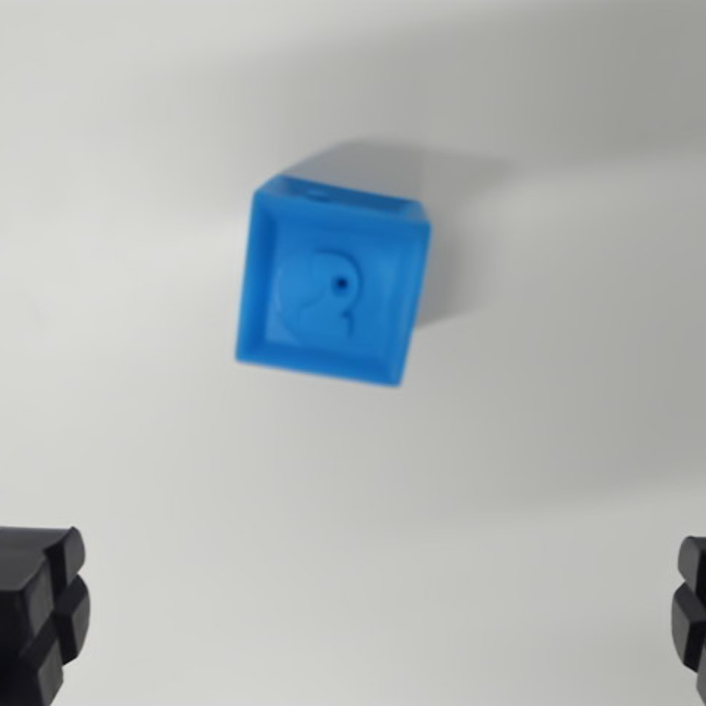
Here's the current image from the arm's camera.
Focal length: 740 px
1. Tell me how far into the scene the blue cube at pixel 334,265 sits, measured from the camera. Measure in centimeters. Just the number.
23
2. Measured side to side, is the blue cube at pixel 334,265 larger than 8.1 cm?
no
